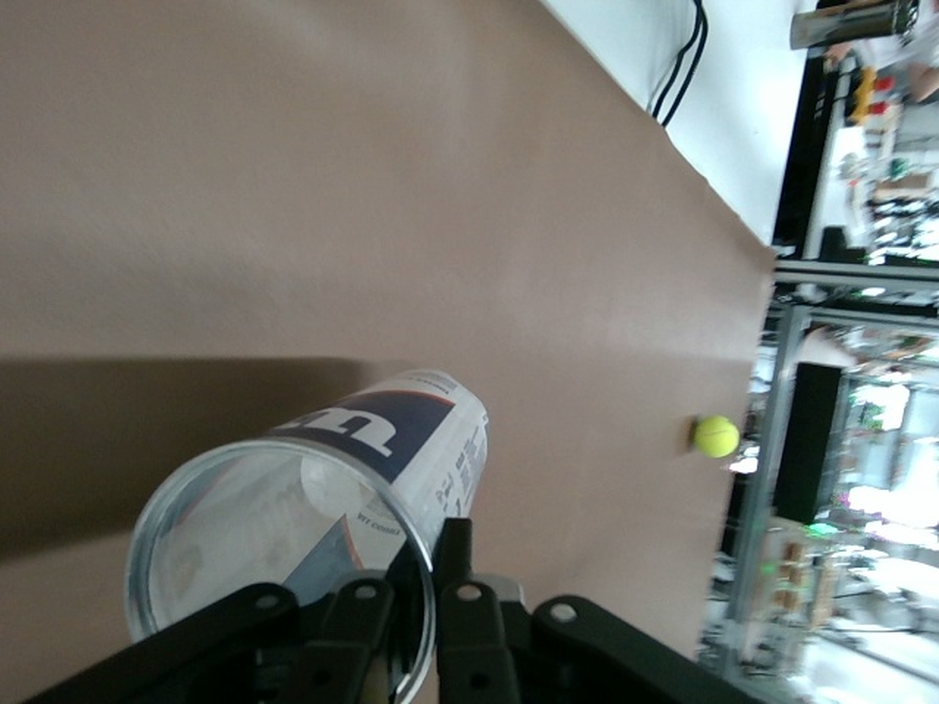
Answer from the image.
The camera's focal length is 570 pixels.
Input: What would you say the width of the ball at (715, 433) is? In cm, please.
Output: 6.6 centimeters
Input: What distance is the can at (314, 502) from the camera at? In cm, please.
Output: 21.2 centimeters
